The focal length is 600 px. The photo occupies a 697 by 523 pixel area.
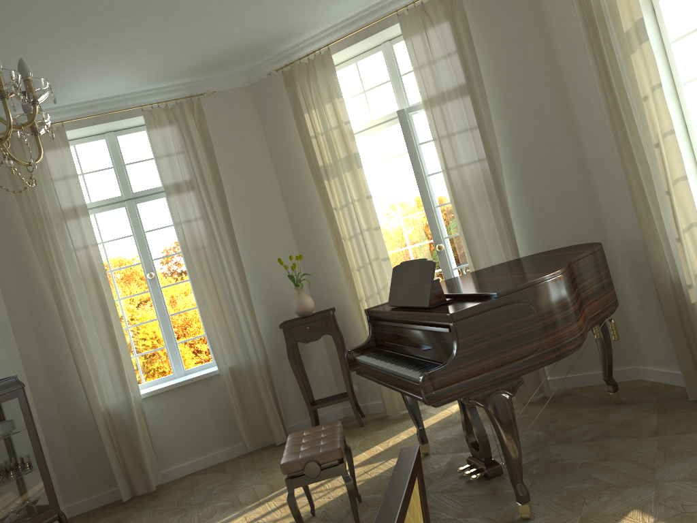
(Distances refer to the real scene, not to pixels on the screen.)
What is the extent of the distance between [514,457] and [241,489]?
259 centimetres

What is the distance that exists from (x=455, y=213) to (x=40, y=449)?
12.7 feet

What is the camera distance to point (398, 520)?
1.15 m

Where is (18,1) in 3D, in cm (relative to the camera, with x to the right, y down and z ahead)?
(-199, -157, 364)

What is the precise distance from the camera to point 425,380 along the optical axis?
118 inches

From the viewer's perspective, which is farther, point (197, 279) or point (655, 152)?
point (197, 279)

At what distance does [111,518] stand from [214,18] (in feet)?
13.6

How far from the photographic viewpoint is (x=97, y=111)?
567cm

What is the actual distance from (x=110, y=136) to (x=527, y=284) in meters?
4.54

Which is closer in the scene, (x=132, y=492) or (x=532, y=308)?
(x=532, y=308)

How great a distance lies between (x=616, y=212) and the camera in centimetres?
454

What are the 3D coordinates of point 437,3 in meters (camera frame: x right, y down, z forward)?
(0.72, -2.10, 4.92)

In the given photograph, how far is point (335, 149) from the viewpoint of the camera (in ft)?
18.2

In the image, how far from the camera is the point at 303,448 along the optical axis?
3558 mm

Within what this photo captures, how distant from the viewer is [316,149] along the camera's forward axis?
564 cm

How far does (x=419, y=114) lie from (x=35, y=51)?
10.1 ft

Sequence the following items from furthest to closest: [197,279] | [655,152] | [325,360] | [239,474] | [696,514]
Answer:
[325,360] > [197,279] > [239,474] > [655,152] > [696,514]

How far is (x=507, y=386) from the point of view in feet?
10.3

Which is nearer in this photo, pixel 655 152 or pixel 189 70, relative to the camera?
pixel 655 152

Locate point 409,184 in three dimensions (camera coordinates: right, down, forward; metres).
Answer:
(0.58, -0.74, 5.78)

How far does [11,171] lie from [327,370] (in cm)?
446

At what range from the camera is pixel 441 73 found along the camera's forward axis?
16.4 feet

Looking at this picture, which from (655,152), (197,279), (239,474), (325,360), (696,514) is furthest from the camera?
(325,360)
